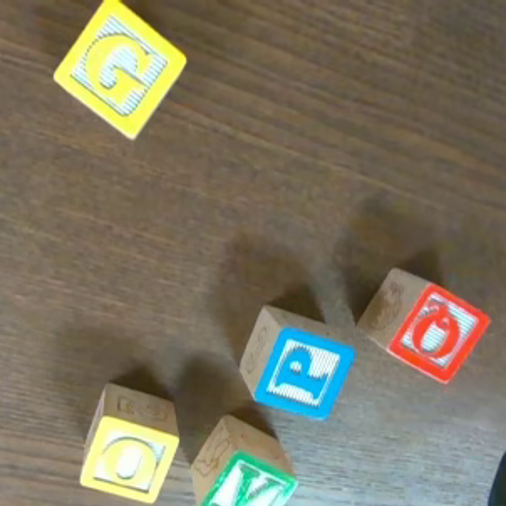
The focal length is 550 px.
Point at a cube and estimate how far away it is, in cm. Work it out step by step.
Location: (119, 67)
Endpoints: (80, 37), (162, 98)
Size in pixels = √((162 - 80)² + (98 - 37)²) = 102 px
True size ≈ 3.0 cm
Distance = focal length · true size / size in pixels = 550 · 3.0 / 102 = 16.2 cm
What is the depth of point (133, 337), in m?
0.223
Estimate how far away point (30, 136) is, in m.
0.200
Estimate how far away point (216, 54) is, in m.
0.198
